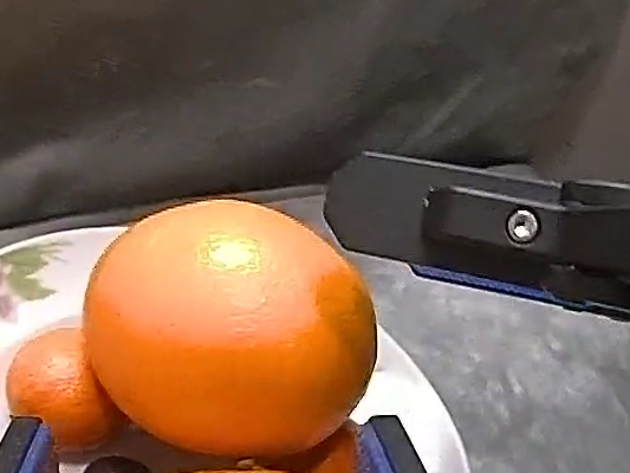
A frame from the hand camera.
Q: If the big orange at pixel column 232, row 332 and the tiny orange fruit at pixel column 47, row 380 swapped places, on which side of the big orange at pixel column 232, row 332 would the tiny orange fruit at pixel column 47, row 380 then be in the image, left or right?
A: right
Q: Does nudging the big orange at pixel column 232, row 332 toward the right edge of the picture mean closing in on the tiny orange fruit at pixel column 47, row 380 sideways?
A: no
